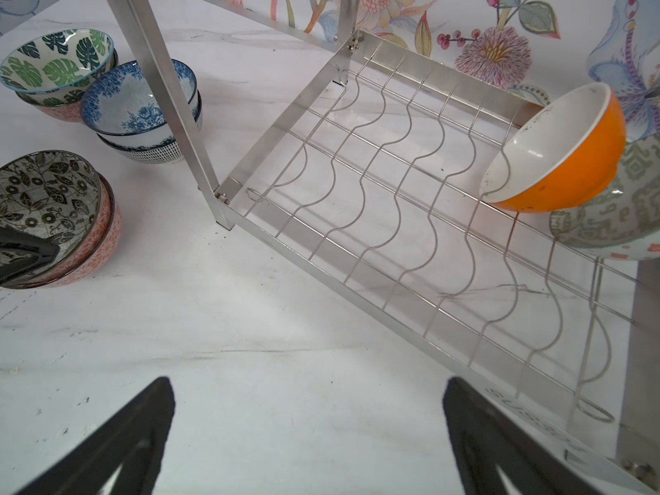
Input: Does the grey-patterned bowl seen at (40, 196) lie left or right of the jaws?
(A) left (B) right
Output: (A)
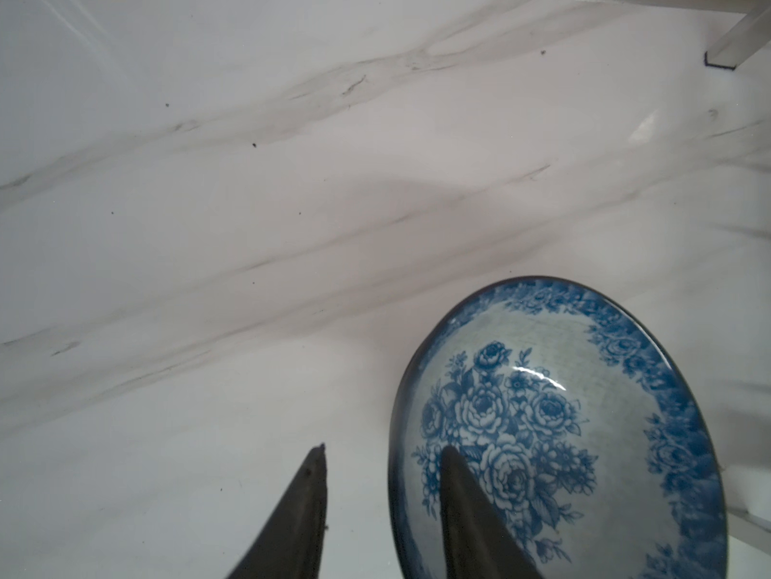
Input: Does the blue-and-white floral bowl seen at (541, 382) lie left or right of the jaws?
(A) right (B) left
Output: (A)
